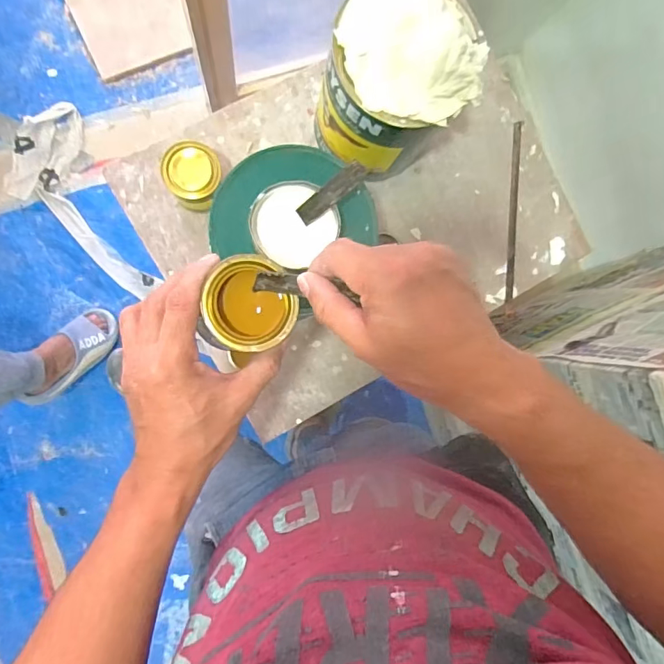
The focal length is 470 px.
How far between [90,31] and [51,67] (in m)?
0.13

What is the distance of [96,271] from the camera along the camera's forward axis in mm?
1179

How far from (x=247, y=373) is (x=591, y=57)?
1231 millimetres

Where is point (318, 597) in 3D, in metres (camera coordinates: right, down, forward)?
(-0.007, 0.140, 0.248)

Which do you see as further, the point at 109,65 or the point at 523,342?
the point at 109,65

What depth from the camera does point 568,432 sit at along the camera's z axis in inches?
10.65

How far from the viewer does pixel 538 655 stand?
22.5cm

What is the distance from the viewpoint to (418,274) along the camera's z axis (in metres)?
0.27

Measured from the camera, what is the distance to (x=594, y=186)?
1.25m

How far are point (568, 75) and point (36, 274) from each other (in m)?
1.41

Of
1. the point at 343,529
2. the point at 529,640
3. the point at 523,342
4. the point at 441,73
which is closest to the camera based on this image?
the point at 529,640

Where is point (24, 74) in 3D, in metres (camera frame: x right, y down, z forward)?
(-0.745, -0.625, 1.145)

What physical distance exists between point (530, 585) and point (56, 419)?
3.940 feet

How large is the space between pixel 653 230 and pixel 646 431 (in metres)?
0.82

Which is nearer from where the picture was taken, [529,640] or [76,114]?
[529,640]

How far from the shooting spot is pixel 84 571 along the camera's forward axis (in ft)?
1.02

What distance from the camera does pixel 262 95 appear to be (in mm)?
684

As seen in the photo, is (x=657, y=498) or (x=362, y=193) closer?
(x=657, y=498)

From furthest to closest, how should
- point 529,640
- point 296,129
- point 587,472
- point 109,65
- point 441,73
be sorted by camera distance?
point 109,65, point 296,129, point 441,73, point 587,472, point 529,640

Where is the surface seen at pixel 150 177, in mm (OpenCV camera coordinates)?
(-254, -216, 661)

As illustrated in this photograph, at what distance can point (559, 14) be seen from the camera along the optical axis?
1116 millimetres

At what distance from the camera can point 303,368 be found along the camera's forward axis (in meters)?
0.70

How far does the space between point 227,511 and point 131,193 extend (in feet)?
1.46
